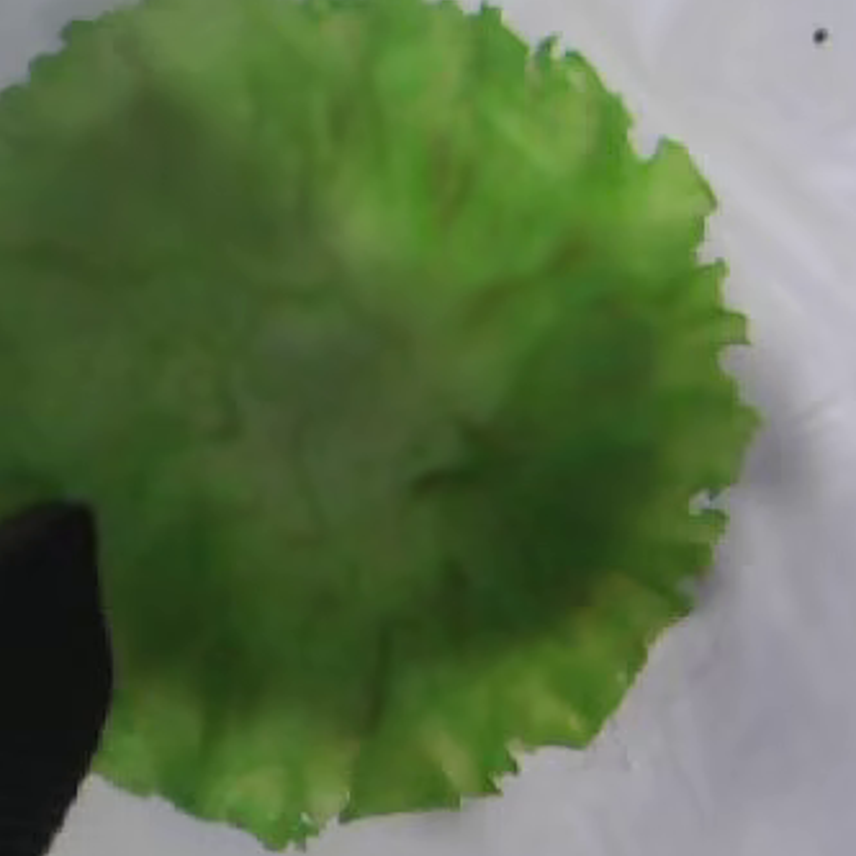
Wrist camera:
1. quick check: the lettuce left or right of the tool tip
Left.
2. Distance the end effector must still advance to come level with the lettuce?
Approximately 0.049 m.
